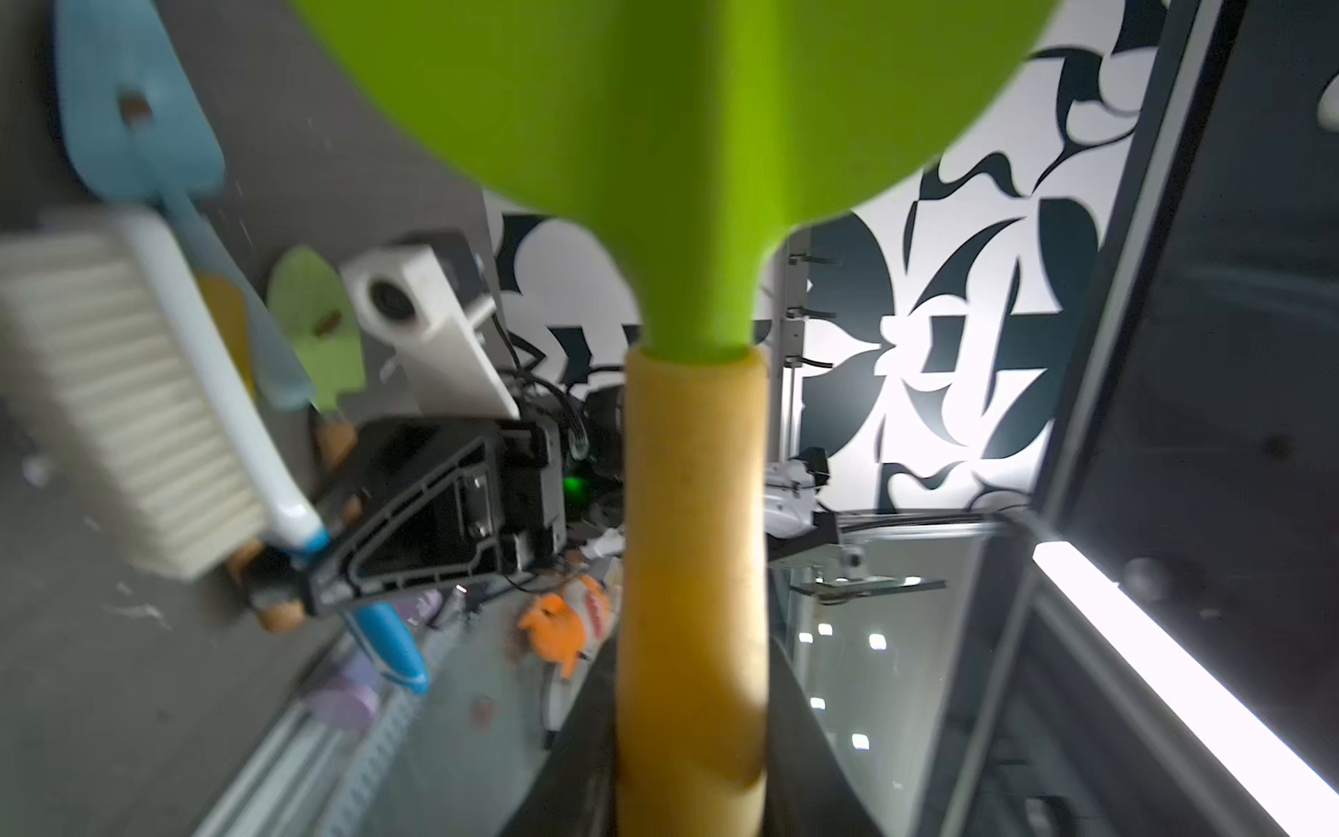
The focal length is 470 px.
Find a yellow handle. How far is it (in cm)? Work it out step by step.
Pixel: (690, 690)
Edge pixels: (624, 591), (765, 594)
Size in the image = sqrt((765 - 624)^2 + (594 - 591)^2) = 141 px
Real size: about 2.0 cm
Depth = focal length * real size / size in the image = 470 * 2.0 / 141 = 6.7 cm
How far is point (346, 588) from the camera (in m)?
0.151
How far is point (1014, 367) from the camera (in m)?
0.787
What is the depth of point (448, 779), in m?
0.487
